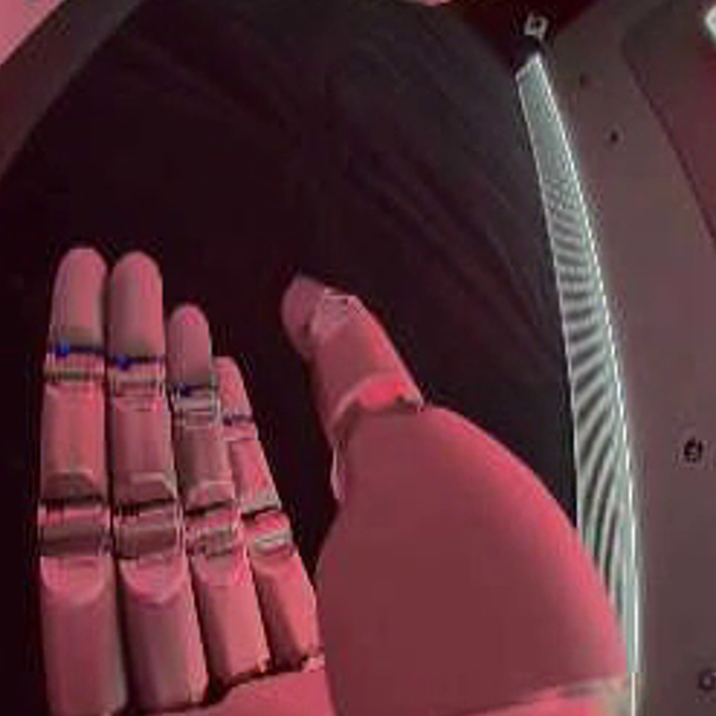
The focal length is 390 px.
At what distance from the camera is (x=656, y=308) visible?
1.322 meters

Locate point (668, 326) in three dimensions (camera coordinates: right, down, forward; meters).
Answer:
(1.196, -0.144, 1.259)

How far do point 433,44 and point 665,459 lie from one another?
1679 millimetres

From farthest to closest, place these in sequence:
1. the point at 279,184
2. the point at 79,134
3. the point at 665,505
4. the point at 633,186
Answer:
1. the point at 633,186
2. the point at 665,505
3. the point at 279,184
4. the point at 79,134

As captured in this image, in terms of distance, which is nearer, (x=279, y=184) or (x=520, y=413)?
(x=279, y=184)

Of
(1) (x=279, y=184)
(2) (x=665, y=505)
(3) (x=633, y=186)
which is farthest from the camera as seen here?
(3) (x=633, y=186)

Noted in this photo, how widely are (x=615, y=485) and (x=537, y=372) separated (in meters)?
0.446

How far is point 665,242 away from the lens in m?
1.353

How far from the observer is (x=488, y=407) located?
3.360 ft

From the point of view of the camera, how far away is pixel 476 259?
121.1cm

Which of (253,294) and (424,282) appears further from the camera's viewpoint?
(424,282)

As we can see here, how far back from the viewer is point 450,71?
164.8 cm

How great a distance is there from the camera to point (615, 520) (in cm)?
113.7

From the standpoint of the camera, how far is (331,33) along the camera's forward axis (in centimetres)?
115.3

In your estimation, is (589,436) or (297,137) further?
(589,436)

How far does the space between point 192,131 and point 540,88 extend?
2387 mm

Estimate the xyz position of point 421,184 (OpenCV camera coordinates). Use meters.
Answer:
(0.192, -0.423, 1.152)

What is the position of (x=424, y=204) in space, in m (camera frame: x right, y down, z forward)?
(0.194, -0.362, 1.123)

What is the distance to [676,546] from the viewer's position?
993 millimetres

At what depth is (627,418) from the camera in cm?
129.8

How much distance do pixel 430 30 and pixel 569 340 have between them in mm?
1332

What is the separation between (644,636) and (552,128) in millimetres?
2089

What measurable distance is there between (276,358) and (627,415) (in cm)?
134.0
